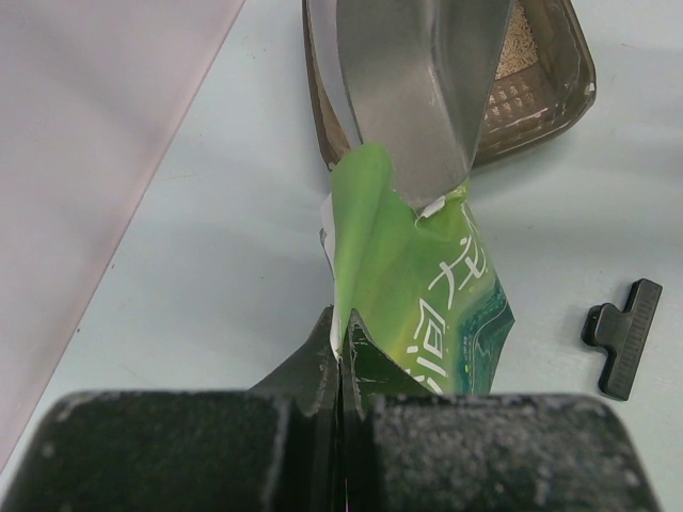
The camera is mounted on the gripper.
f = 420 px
the spot at pixel (19,93) depth value:
43 centimetres.
the spot at pixel (255,220) depth value:
50 centimetres.
the spot at pixel (552,168) depth value:
41 centimetres.
the spot at pixel (62,189) depth value:
49 centimetres.
